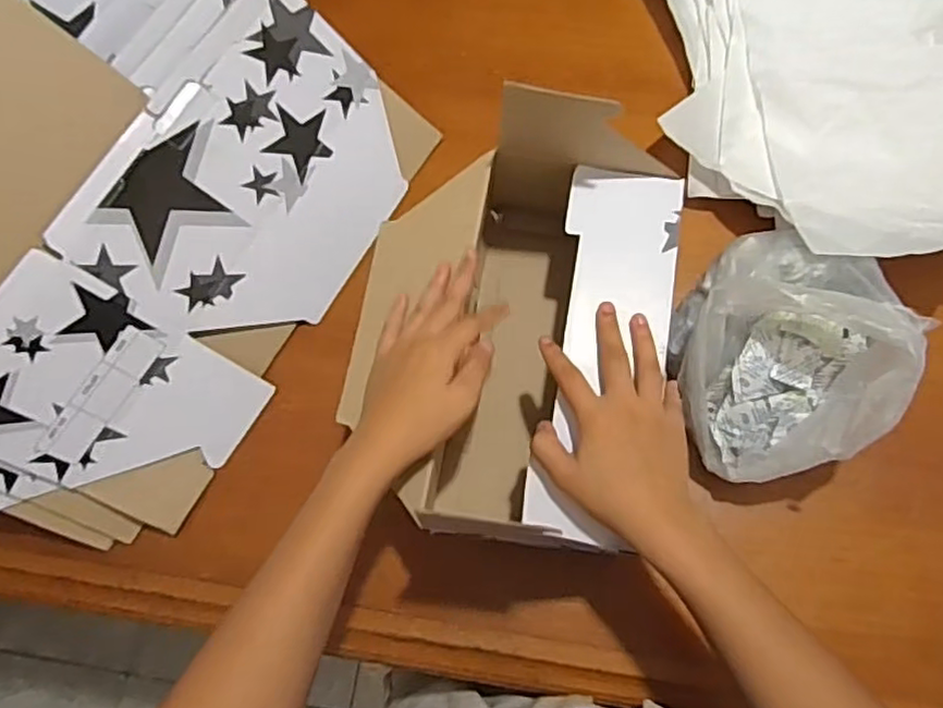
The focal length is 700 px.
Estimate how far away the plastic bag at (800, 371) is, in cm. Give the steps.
Edge pixels: (668, 356), (926, 356)
Real span ≈ 19.5 cm
Span in the image = 926 − 668 = 258 px
Depth = focal length × real span / span in the image = 700 × 19.5 / 258 = 52.9 cm
